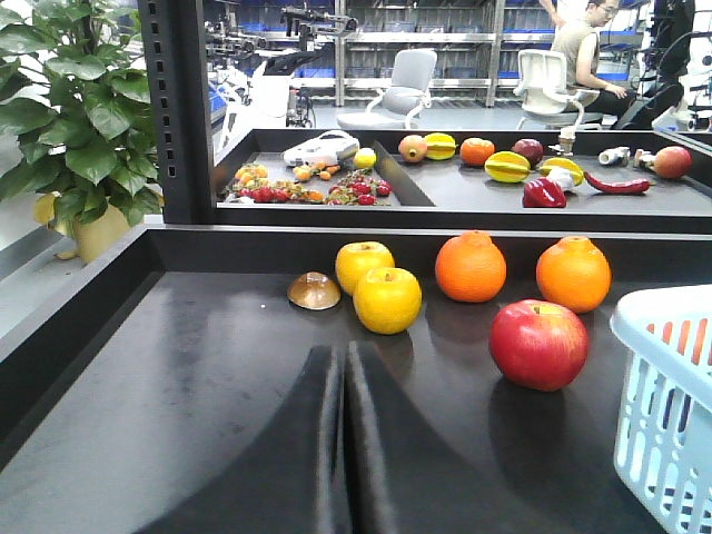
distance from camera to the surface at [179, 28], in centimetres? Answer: It's roughly 76.0 cm from the lens.
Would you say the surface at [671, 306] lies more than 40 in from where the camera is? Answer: no
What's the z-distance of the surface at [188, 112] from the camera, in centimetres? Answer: That's 81.1 cm.
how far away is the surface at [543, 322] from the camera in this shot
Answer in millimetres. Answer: Roughly 548 mm.
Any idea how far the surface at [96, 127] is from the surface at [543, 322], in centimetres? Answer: 183.8 cm or so.
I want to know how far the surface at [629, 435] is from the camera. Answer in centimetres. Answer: I'd estimate 42.5 cm.
